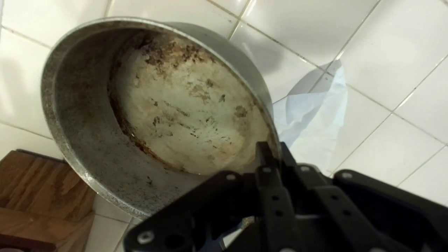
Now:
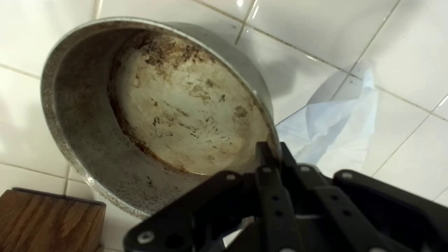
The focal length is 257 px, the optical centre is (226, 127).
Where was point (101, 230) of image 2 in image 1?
[95, 196]
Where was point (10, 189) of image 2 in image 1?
[14, 150]
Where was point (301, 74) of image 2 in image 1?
[285, 67]
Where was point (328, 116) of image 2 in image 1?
[304, 106]
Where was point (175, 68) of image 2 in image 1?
moved
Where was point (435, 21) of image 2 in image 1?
[398, 33]
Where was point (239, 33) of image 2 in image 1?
[234, 27]
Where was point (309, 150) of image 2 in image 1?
[286, 135]
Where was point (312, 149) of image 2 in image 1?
[289, 134]
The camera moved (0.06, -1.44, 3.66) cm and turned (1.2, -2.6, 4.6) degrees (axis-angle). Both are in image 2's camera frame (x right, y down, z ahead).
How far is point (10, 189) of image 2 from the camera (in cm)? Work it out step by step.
Same point in image 1: (14, 150)
Lens distortion: small
With the camera's turn undone = (14, 150) rotated by (-1.2, 2.6, -4.6) degrees = (35, 170)
Disparity in x = 35 - 10 = 25 px
Pixels from centre = 35 - 226 = -191 px
Depth = (focal length × move right - pixels from centre × move ahead) / disparity = (257 × 0.06 - (-191) × 3.66) / 25 = (15.42 - (-699.06)) / 25 = 714.48 / 25 = 28.6 cm
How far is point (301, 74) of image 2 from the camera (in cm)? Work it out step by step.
Same point in image 1: (285, 67)
Lens distortion: small
With the camera's turn undone = (285, 67) rotated by (-1.2, 2.6, -4.6) degrees = (292, 67)
Disparity in x = 292 - 301 = -9 px, too small to triangulate
Depth ≈ 24.1 cm
